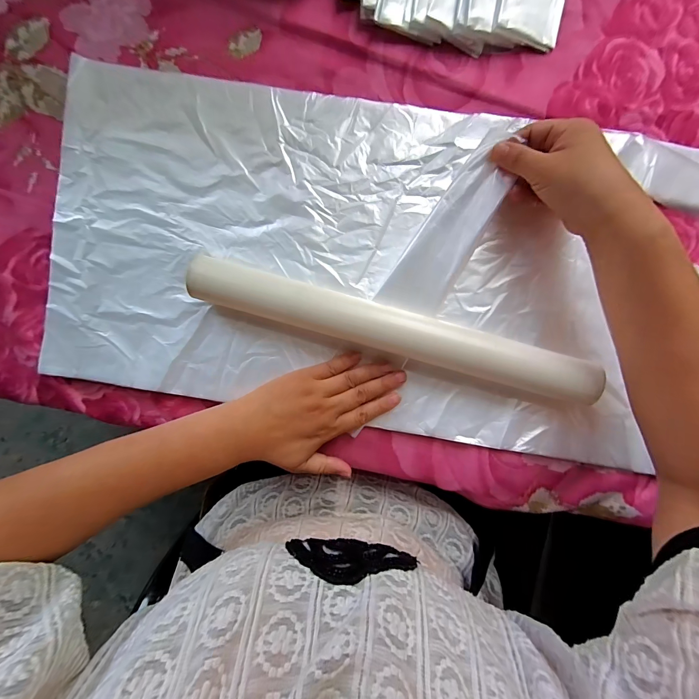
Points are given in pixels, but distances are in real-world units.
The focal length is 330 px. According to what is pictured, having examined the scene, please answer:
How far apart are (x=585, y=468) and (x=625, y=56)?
1.283 feet

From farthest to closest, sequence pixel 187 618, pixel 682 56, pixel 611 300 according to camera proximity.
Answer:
pixel 682 56 → pixel 611 300 → pixel 187 618

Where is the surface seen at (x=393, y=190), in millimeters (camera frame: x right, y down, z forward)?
(42, -153, 306)

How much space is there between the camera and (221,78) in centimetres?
31.1

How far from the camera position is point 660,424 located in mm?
225

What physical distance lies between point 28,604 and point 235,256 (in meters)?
0.281

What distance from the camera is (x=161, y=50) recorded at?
31.6 centimetres

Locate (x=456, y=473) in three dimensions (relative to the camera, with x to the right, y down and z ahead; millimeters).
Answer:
(104, 119, 323)

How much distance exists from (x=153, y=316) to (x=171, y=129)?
183mm

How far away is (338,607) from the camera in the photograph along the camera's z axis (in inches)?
8.60

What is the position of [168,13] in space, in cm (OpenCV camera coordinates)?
(-17.7, -32.9, 31.1)

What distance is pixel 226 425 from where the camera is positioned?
0.920 ft

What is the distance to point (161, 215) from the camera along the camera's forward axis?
1.045 ft

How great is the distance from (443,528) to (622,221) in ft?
1.074

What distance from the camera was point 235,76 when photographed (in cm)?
31.1

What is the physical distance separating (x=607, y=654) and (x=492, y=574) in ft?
0.601

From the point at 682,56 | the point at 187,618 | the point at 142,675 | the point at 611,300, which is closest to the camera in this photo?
the point at 142,675

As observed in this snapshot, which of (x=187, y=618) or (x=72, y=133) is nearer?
(x=187, y=618)

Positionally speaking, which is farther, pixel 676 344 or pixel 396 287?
pixel 396 287

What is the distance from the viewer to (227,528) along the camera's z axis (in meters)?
0.360

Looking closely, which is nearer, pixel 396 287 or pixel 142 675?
pixel 142 675

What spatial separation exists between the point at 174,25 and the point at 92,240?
0.741ft

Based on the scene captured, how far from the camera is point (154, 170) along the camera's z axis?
31.6 cm
